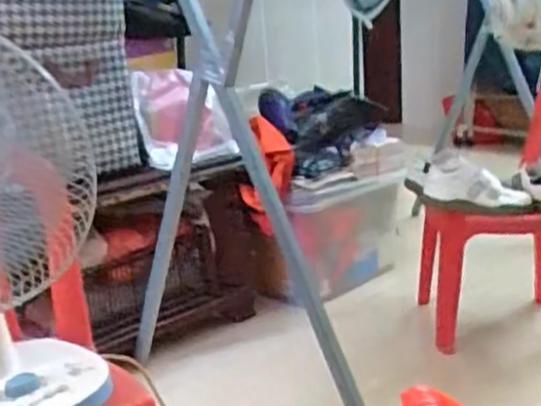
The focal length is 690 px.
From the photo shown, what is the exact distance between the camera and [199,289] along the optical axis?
5.910ft

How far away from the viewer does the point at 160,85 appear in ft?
5.099

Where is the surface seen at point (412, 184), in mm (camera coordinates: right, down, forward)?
(328, -42, 1586)

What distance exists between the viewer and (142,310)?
1599 mm

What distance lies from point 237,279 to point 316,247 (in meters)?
0.227

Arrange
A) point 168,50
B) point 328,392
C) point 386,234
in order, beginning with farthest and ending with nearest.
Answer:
point 386,234 → point 168,50 → point 328,392

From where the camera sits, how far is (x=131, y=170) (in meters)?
1.553

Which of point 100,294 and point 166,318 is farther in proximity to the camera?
point 166,318

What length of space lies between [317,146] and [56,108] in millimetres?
717

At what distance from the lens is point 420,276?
5.893 ft

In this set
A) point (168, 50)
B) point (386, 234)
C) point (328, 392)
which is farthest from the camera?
point (386, 234)

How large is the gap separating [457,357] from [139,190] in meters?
0.832

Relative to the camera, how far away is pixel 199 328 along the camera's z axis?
1811 millimetres

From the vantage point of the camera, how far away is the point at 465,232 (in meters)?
1.538

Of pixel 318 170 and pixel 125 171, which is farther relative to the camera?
pixel 318 170

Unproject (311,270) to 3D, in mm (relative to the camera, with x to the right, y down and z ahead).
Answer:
(109, 181, 1840)

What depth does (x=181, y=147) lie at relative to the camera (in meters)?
1.567

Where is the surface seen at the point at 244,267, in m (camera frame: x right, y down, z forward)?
(-0.069, 0.170, 1.809)

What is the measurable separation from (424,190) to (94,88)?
75.1 cm

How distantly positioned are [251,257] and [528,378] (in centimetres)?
71.9

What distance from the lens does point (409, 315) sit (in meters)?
1.800

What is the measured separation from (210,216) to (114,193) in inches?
12.11

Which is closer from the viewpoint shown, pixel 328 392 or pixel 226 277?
pixel 328 392
